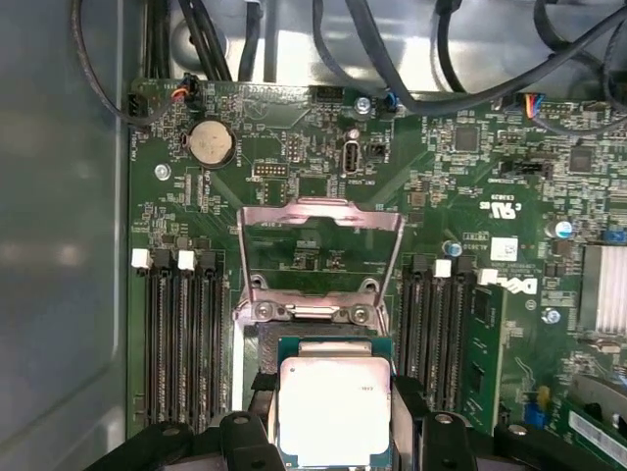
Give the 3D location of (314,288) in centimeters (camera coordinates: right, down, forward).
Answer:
(0.1, 2.4, 19.3)

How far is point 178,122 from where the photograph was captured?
0.186 meters

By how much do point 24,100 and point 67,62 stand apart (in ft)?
0.096

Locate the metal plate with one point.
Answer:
[323, 208]

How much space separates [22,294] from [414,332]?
0.530ft

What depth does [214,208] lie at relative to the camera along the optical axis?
0.189 meters

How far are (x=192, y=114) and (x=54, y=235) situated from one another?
0.084 m

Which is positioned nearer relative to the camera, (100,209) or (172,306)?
(100,209)

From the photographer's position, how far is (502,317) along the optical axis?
0.531ft

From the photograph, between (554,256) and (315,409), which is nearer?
(315,409)

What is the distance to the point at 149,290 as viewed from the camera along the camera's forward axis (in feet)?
0.615

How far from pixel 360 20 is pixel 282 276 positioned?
0.379ft

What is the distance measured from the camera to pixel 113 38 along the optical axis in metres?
0.170

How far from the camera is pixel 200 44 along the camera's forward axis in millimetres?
193

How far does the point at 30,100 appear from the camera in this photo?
0.400 ft

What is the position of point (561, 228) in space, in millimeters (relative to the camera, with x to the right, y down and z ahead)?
(120, -6, 186)

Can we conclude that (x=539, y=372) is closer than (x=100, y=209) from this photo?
No

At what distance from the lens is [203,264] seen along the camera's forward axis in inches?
6.84

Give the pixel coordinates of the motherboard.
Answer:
[470,167]
